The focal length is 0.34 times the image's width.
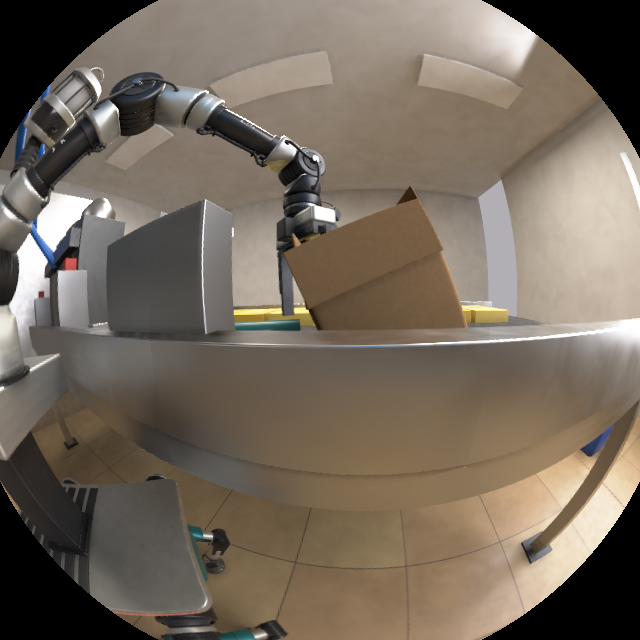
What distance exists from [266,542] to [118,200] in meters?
5.46

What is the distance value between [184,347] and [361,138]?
352.6 cm

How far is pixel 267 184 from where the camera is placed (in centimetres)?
371.1

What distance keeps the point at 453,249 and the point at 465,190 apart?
1.46m

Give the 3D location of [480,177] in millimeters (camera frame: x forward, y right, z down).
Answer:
(2739, 3143, -2790)

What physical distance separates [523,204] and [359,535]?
466.6cm

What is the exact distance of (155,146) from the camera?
1.66 meters

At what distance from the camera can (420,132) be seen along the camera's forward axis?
1.99 metres

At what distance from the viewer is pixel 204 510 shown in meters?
0.68

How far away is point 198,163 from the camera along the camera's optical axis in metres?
2.50

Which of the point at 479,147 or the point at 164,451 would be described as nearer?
the point at 164,451

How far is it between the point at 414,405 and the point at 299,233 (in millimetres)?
297

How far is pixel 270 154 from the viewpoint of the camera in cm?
28.1

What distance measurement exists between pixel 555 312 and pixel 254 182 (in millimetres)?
5699

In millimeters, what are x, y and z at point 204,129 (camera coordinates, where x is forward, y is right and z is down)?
(221, -191, -315)

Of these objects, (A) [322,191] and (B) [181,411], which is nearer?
(B) [181,411]

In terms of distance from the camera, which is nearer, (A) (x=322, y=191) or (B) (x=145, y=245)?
(B) (x=145, y=245)

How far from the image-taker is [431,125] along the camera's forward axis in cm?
177.8

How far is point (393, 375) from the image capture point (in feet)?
0.37

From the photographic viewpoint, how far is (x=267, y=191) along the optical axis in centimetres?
403.1

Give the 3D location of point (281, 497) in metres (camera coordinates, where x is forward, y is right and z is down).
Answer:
(0.148, -0.035, 0.162)

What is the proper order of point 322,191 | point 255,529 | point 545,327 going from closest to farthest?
point 545,327, point 255,529, point 322,191

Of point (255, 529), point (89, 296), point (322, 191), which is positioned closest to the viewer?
point (89, 296)
